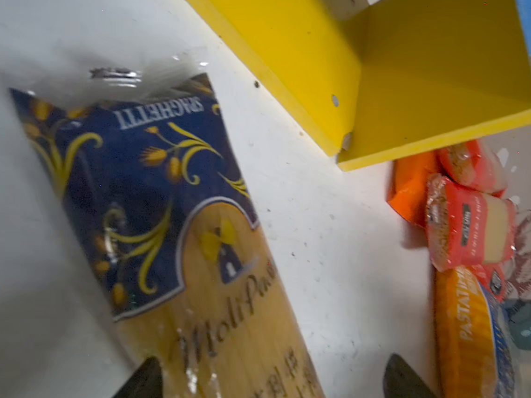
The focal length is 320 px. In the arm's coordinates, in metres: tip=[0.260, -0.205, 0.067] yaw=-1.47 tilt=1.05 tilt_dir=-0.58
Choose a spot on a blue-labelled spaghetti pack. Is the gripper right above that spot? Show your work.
Blue-labelled spaghetti pack: pixel (138, 160)
Going straight down, the gripper lands at: (207, 356)
Error right in the picture ≈ -0.032 m
Error up in the picture ≈ 0.063 m
Picture right, in the arm's axes = (cos(yaw), sin(yaw)) = (cos(-1.47), sin(-1.47)) = (0.101, -0.995)
Picture up, in the arm's axes = (-sin(yaw), cos(yaw)) = (0.995, 0.101)
Move = error right × picture right + error up × picture up = -0.032 × (0.101, -0.995) + 0.063 × (0.995, 0.101) = (0.059, 0.038) m
Goal = tip + move = (0.260, -0.205) + (0.059, 0.038) = (0.319, -0.167) m
Distance to move = √(0.059² + 0.038²) = 0.070 m
Lined up (within 0.02 m)? 0.070 ≥ 0.02, so no
